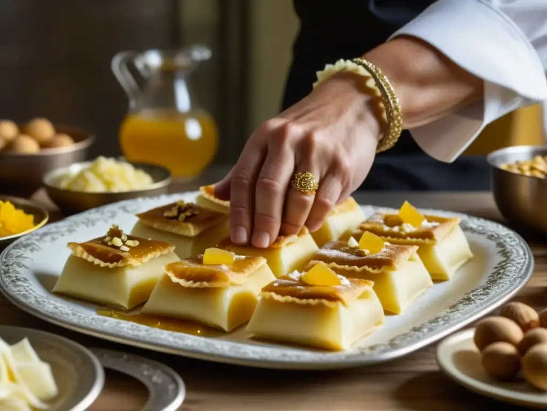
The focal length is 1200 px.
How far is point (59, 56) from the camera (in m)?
1.821
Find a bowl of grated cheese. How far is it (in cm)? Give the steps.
Position in the image: (104, 183)
Edge pixels: (46, 189), (171, 176)
Span in the image = √((171 - 46)² + (189 - 176)²) = 126 px
Physical span ≈ 12.5 cm
Distance from the camera = focal length · physical span / span in the image = 1200 · 12.5 / 126 = 119.0 cm
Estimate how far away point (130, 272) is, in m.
0.934
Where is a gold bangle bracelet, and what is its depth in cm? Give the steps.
Position in the image: (388, 105)
Edge pixels: (369, 61), (394, 144)
Span in the image = √((394 - 369)² + (144 - 61)²) = 87 px
Physical span ≈ 7.3 cm
Distance from the camera = focal length · physical span / span in the image = 1200 · 7.3 / 87 = 100.7 cm
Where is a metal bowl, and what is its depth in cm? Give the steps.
Position in the image: (101, 198)
Edge pixels: (48, 195), (171, 181)
Span in the image = √((171 - 48)² + (195 - 181)²) = 124 px
Physical span ≈ 12.1 cm
Distance from the camera = focal length · physical span / span in the image = 1200 · 12.1 / 124 = 117.1 cm
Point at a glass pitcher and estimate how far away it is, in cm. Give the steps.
Position in the image: (165, 111)
Edge pixels: (149, 51), (185, 178)
Span in the image = √((185 - 149)² + (178 - 51)²) = 132 px
Physical span ≈ 15.5 cm
Distance from the camera = focal length · physical span / span in the image = 1200 · 15.5 / 132 = 140.9 cm
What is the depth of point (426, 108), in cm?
106.8
